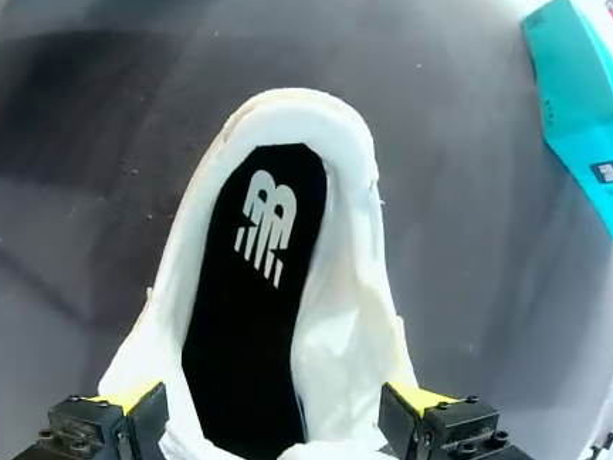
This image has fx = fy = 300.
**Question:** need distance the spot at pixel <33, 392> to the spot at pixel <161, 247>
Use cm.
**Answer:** ~17.9 centimetres

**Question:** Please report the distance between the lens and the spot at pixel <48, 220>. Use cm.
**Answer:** ~16.2 centimetres

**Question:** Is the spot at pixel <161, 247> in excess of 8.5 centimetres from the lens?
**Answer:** yes

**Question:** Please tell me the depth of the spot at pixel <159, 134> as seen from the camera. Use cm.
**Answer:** ~18.8 centimetres

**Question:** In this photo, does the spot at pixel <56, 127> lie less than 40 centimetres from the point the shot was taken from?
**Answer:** yes

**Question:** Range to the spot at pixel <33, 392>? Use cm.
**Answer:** ~14.0 centimetres

